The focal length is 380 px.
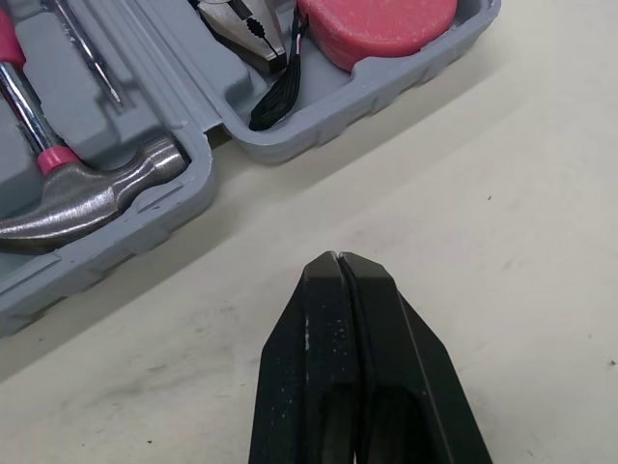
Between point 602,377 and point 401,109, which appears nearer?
point 602,377

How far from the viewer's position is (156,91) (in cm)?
13.3

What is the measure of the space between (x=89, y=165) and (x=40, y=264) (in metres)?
0.038

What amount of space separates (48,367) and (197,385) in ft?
0.163

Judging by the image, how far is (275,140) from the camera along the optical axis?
0.124m

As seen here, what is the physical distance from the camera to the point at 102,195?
0.400 feet

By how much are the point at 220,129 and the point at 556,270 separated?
128 mm

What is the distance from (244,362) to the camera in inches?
4.86

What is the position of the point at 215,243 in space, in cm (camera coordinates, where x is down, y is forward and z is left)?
(0.3, 13.4, 3.2)

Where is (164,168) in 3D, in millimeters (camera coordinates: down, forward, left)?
(-22, 126, 47)

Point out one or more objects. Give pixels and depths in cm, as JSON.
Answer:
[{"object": "case", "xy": [319, 125], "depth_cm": 12.8}]

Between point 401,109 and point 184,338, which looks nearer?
point 184,338

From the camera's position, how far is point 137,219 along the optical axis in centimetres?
11.8

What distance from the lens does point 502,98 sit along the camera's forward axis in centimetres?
15.2

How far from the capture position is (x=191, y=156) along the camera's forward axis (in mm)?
125

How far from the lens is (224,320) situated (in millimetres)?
127

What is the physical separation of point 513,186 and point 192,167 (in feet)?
0.382
